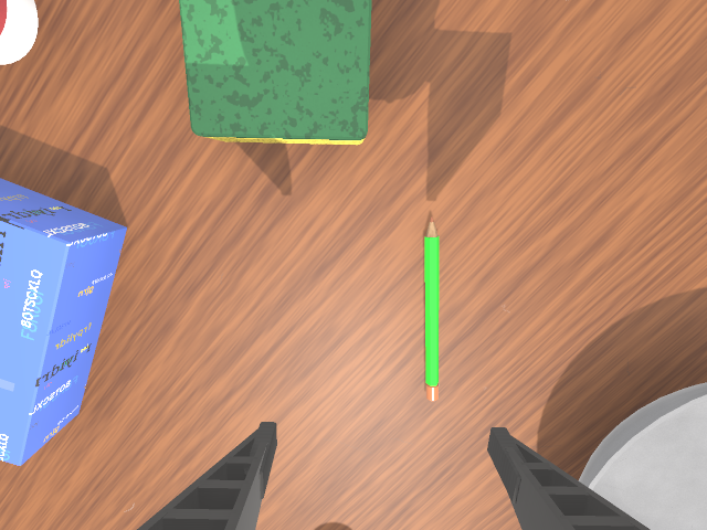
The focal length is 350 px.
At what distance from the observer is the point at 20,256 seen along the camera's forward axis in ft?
0.475

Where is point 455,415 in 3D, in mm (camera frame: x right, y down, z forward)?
(63, 93, 216)

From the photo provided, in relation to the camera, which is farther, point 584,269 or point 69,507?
point 69,507

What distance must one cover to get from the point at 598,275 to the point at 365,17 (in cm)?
17.4

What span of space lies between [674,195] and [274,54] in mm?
207

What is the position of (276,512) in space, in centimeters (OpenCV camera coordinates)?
(-5.1, 16.5, 23.4)

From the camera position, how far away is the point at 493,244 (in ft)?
0.615

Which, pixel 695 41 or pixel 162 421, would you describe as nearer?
pixel 695 41

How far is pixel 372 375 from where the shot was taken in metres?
0.208

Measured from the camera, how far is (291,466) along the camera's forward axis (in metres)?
0.224

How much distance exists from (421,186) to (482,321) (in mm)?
85

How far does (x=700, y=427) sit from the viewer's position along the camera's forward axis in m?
0.216

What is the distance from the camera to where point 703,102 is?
0.559 ft

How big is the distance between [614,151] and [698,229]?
0.216ft

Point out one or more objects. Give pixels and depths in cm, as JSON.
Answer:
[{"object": "box", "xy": [49, 313], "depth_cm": 15.2}, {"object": "bowl", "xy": [657, 463], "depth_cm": 22.2}, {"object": "pencil", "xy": [431, 311], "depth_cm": 19.0}]

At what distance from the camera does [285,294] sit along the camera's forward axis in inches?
7.61

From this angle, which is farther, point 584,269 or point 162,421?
point 162,421

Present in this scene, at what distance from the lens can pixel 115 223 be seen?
0.180m
